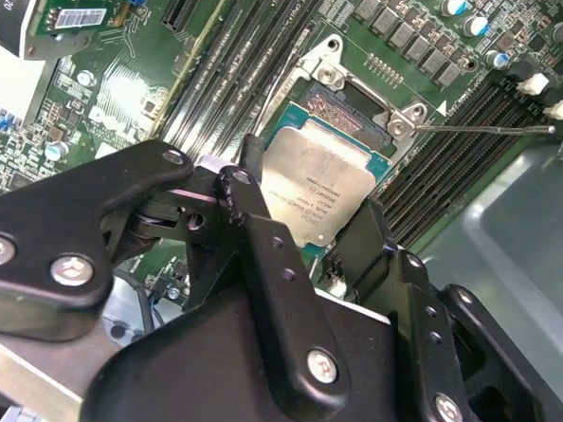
[request] Does the surface at column 224, row 215 or the surface at column 397, row 93 sit farther from the camera?
[reply] the surface at column 397, row 93
[request] Out of the surface at column 369, row 113 and the surface at column 383, row 295, which is closer in?
[reply] the surface at column 383, row 295
[request] The surface at column 22, row 199 nearer to the lens than the surface at column 538, row 227? Yes or no?
[reply] yes
[request] How far does the surface at column 282, row 323 lie from the point of view of this shot in mm?
[reply] 65 mm
[request] Please estimate how far the surface at column 224, row 215 lies from the surface at column 538, row 227. Use mm.
[reply] 163 mm
[request] What's the 3D distance the surface at column 22, row 199 to the surface at column 369, row 113 in mm?
[reply] 167 mm
